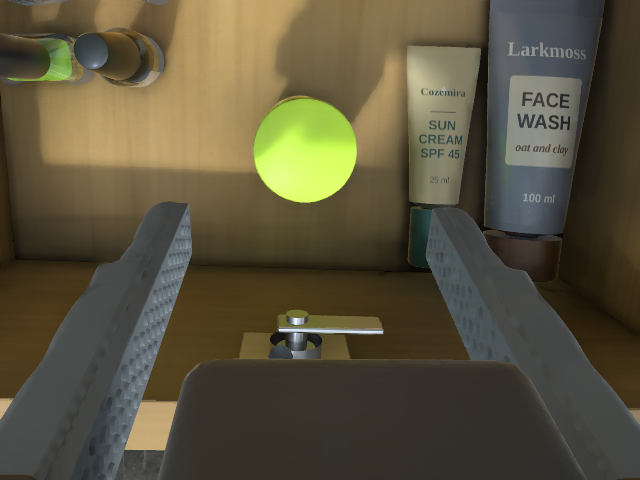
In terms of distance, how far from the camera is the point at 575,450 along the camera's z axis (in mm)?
84

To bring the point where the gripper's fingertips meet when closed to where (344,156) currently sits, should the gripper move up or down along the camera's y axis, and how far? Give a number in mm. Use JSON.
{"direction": "up", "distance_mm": 28}

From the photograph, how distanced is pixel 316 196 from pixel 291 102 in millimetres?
36

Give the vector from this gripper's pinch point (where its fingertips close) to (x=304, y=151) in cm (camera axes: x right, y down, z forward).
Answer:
(-0.3, -3.0, 4.0)

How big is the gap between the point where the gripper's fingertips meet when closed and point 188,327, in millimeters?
88

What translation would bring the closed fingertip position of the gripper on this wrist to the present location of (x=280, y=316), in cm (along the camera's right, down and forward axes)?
(-1.2, 3.1, 3.7)

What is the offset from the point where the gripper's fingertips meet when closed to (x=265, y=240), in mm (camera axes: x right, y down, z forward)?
(-27, 3, 138)

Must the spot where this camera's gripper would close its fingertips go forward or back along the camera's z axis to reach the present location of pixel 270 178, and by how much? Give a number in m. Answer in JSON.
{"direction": "forward", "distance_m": 0.042}

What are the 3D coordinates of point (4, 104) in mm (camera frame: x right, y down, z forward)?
(-158, -68, 281)

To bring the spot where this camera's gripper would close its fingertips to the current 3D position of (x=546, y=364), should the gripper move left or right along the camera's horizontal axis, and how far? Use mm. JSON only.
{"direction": "right", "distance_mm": 44}

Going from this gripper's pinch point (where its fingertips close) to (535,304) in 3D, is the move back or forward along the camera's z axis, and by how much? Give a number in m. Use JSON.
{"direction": "back", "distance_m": 0.049}

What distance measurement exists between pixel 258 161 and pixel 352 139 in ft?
0.118

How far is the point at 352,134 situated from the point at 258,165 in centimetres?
3.7

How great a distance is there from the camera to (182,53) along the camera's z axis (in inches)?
11.02

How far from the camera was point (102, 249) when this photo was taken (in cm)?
30.3

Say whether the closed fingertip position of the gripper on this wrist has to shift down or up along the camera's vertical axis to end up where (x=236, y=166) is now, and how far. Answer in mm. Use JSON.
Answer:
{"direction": "up", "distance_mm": 36}

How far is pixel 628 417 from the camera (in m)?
0.090

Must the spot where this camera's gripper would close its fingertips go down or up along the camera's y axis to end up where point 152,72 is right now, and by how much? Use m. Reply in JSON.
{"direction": "up", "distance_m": 0.075}

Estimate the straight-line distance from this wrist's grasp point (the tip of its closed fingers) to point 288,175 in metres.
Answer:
0.048

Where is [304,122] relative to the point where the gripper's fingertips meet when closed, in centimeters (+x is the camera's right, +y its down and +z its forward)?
(-0.3, -4.0, 3.7)
